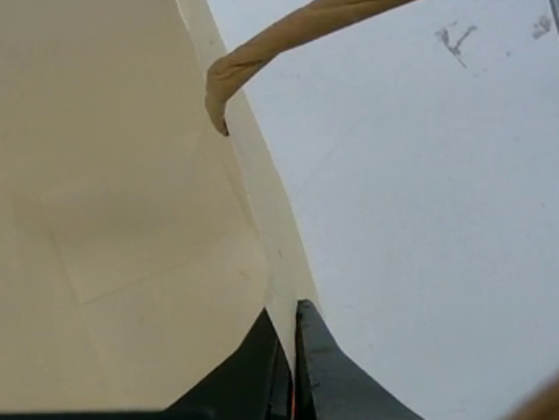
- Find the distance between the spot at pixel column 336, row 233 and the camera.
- Roughly 0.405 meters.
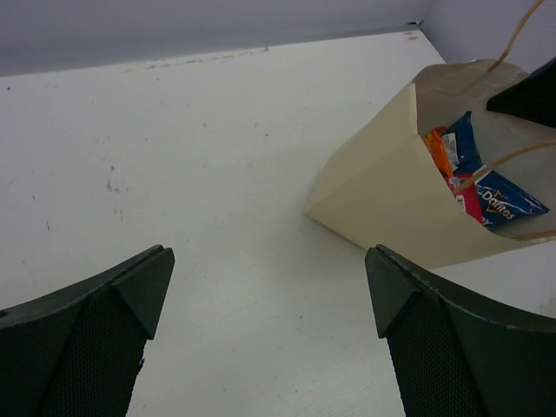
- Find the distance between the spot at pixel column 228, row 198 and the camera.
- Roughly 0.529 meters.
